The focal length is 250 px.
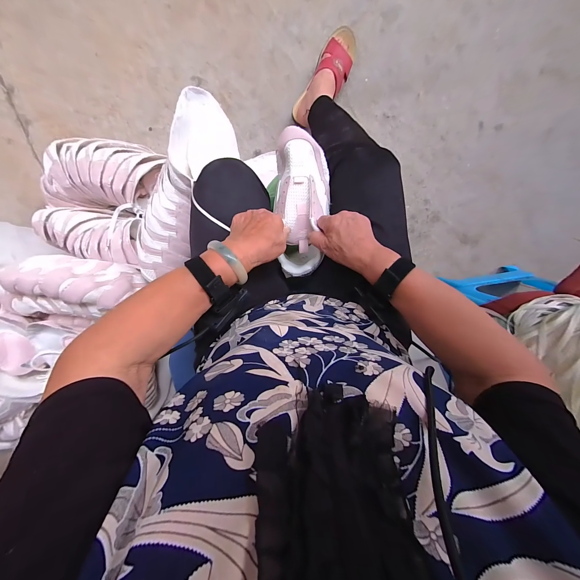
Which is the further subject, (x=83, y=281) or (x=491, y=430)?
(x=83, y=281)

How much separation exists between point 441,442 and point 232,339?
25.1cm

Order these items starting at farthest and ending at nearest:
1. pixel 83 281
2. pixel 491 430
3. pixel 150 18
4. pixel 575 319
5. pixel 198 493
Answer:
1. pixel 150 18
2. pixel 83 281
3. pixel 575 319
4. pixel 491 430
5. pixel 198 493

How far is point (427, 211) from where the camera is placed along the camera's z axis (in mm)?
755

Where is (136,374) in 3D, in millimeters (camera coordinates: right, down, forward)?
(-158, 87, 254)

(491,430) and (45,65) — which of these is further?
(45,65)

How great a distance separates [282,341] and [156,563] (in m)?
0.177

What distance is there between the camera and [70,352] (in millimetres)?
232

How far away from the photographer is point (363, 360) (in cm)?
23.9

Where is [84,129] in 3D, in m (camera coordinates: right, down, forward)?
(-0.597, -0.466, 0.719)

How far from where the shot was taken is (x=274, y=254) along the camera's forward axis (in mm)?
342

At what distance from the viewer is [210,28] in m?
0.657

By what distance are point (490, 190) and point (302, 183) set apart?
2.184 feet

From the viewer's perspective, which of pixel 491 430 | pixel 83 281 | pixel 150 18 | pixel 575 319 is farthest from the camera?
pixel 150 18

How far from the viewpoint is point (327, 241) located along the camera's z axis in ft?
1.170

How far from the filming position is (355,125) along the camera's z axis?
0.497m

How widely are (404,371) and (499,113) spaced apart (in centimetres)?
84.6

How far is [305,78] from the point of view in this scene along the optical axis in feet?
2.227

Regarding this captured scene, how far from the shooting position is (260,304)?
0.388m

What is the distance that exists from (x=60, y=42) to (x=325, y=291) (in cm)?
101.2

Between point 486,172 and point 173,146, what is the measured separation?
2.707ft

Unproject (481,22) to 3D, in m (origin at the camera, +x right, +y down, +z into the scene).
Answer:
(0.494, -0.691, 0.638)
